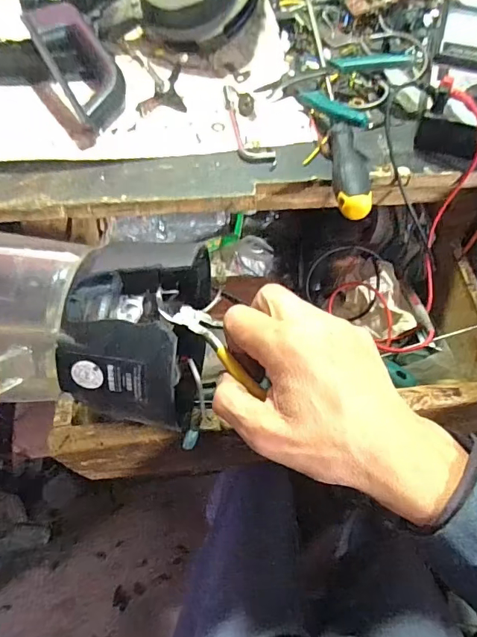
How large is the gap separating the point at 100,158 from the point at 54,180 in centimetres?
4.5

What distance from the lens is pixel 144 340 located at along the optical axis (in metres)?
0.276

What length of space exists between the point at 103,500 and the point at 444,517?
2.943 feet

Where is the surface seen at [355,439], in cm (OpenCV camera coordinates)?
(6.2, 6.4, 24.2)

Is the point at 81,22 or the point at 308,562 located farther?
the point at 308,562

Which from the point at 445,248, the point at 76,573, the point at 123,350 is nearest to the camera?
the point at 123,350

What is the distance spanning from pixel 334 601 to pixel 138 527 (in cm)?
57.0

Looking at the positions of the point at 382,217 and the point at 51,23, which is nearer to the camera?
the point at 51,23

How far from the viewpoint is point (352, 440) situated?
0.792 ft

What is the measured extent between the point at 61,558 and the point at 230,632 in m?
0.606

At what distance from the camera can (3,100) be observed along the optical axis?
1.454ft

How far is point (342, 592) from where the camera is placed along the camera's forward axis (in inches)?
20.69

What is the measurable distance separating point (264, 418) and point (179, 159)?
0.839ft

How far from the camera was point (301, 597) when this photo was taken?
525 millimetres

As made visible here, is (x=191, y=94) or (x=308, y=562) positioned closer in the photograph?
(x=191, y=94)

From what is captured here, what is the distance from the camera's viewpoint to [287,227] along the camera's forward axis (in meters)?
0.558

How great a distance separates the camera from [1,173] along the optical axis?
0.388 meters

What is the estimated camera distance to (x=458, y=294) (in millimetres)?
456

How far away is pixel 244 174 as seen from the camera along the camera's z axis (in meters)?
0.392

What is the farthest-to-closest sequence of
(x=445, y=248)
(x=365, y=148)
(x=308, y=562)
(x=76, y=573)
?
(x=76, y=573) > (x=308, y=562) > (x=445, y=248) > (x=365, y=148)

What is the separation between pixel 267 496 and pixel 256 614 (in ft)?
0.418

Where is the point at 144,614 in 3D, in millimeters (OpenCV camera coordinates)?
(-188, 593, 915)

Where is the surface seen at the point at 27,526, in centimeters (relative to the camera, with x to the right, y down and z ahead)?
(-43.2, 42.4, 93.1)
